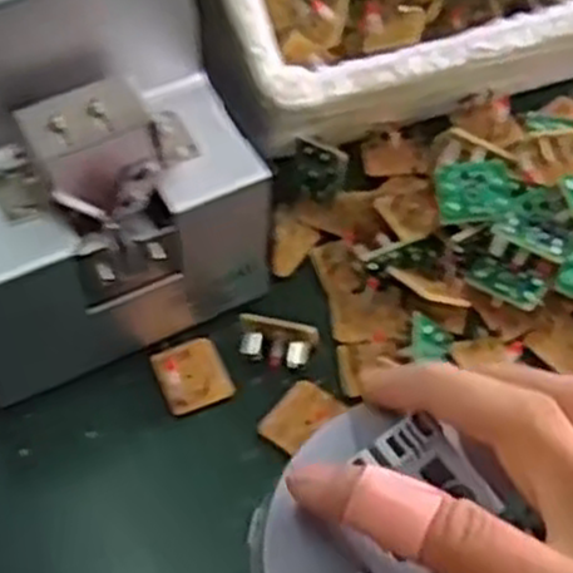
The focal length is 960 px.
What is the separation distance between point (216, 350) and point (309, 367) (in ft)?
0.128

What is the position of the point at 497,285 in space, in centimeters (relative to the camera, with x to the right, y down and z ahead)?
(8.7, 0.0, 39.6)

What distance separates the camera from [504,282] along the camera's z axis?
0.395m

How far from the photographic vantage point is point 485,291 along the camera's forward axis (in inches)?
15.46

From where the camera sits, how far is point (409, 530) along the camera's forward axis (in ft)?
0.753

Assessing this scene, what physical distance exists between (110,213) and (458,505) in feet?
0.551

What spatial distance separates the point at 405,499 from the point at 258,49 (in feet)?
0.716

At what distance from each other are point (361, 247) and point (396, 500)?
7.36 inches

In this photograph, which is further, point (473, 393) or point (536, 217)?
point (536, 217)

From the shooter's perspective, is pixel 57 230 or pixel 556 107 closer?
pixel 57 230

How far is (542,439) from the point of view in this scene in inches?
9.73

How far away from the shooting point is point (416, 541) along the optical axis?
0.228 metres

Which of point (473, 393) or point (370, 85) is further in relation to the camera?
point (370, 85)

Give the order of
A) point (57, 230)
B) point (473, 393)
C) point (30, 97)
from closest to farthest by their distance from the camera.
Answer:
1. point (473, 393)
2. point (57, 230)
3. point (30, 97)

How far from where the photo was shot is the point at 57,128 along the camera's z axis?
0.325 meters

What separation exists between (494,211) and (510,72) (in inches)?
3.80

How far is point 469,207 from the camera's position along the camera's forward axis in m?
0.397

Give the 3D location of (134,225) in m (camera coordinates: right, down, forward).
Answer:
(-0.054, -0.022, 0.345)

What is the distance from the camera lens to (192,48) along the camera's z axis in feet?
1.193

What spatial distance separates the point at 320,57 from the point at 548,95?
12.0cm

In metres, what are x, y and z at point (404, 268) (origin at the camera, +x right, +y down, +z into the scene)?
(0.049, -0.007, 0.403)

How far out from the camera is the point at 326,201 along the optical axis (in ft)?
1.413

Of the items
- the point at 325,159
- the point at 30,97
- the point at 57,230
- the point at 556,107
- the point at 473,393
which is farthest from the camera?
the point at 556,107
